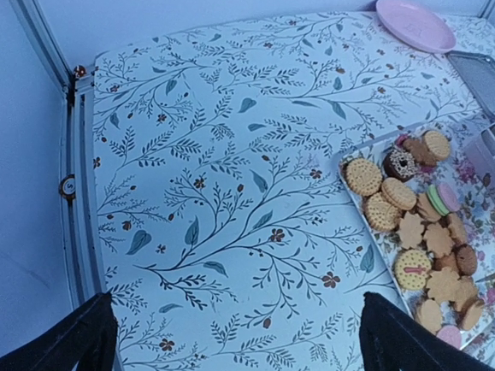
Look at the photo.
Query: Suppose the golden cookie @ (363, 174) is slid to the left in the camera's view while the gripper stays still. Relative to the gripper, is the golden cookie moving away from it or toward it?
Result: Toward it.
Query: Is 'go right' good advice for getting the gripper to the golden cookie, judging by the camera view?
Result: Yes.
